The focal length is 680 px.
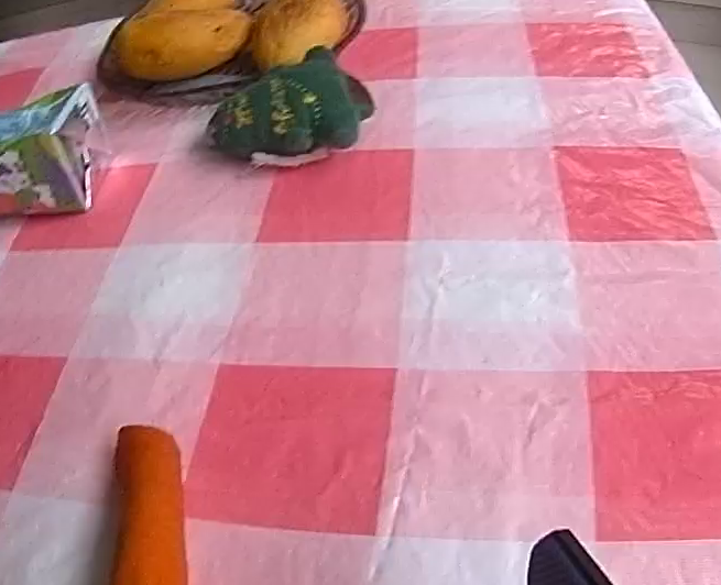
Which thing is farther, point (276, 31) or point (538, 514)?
point (276, 31)

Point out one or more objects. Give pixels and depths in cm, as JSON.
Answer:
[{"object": "green plush toy", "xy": [292, 113], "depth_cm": 26.6}]

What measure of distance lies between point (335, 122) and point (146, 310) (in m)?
0.10

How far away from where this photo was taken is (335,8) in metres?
0.32

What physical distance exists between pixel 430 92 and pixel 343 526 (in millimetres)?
206

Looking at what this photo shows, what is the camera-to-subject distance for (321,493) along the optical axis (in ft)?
0.58

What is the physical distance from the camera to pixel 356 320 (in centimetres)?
21.7

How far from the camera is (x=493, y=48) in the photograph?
1.063ft

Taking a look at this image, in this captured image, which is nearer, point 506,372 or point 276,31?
point 506,372

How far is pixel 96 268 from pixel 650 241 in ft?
0.68

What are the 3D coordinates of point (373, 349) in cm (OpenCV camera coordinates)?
(0.4, 1.7, 20.8)

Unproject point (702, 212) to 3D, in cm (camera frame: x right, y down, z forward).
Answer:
(13.0, -3.2, 23.1)

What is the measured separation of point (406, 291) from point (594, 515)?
0.10 meters

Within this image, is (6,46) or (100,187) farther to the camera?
(6,46)

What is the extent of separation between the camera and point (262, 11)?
0.33 m

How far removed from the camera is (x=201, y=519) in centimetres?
17.4

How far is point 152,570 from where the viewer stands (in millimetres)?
147

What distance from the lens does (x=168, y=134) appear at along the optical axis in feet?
1.01
